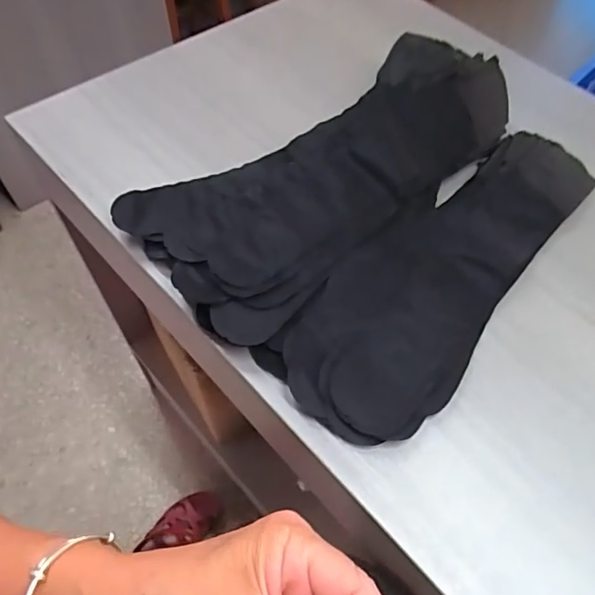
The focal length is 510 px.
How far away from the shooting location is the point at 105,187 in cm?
54.6

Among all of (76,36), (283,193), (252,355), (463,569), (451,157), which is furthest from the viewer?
(76,36)

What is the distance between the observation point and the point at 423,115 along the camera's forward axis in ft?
1.763

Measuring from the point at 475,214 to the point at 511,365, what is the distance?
0.161m

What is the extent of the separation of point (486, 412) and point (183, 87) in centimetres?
51.7

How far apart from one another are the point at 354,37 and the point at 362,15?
0.134 ft

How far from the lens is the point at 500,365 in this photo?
45.6 centimetres

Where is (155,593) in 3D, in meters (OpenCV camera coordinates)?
(-0.060, 0.126, 0.213)

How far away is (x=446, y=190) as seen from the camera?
0.569m

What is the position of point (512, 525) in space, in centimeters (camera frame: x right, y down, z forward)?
(16.6, 17.7, 38.4)

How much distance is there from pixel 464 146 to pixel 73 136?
1.441ft

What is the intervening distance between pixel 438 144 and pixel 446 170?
3.1cm

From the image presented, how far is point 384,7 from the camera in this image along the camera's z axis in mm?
707

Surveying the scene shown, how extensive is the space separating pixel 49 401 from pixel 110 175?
806 mm

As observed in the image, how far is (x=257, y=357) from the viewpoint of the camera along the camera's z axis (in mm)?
449

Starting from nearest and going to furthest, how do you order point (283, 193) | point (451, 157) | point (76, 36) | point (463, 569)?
point (463, 569)
point (283, 193)
point (451, 157)
point (76, 36)

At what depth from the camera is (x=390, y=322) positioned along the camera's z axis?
1.471ft

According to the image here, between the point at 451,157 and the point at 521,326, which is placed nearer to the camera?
the point at 521,326

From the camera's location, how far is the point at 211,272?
1.517ft

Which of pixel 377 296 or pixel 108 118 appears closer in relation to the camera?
pixel 377 296

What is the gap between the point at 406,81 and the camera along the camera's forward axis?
1.861 ft

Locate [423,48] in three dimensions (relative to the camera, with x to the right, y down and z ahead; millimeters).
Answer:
(143, -280, 588)

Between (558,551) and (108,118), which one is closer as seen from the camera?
(558,551)
